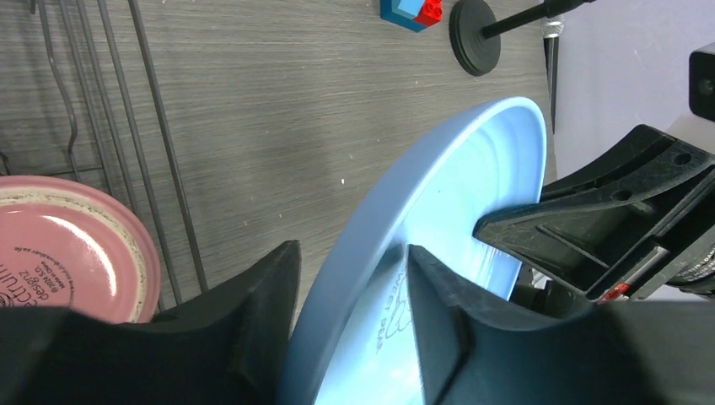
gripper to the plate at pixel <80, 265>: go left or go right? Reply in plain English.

Looks like left.

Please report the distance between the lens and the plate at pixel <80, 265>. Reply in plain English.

14 centimetres.

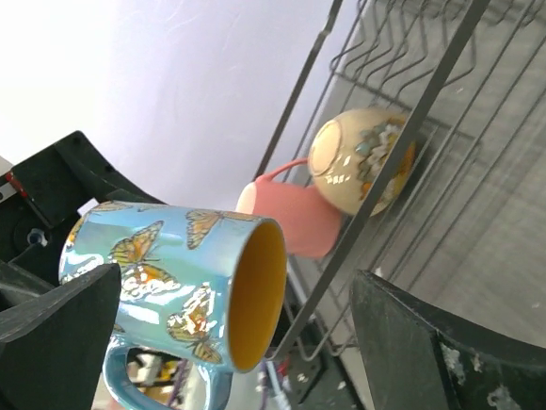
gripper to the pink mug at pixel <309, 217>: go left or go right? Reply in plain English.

Looks like right.

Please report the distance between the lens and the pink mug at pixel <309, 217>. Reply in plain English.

45 centimetres.

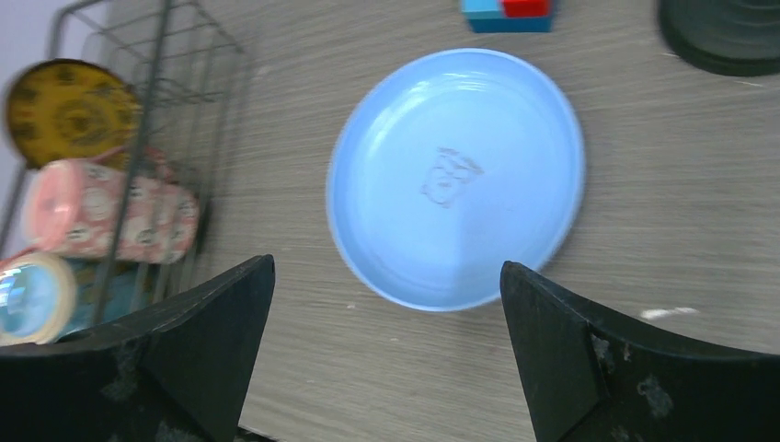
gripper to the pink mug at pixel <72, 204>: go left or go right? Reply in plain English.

Looks like left.

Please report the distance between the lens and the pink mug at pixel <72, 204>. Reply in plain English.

34 centimetres.

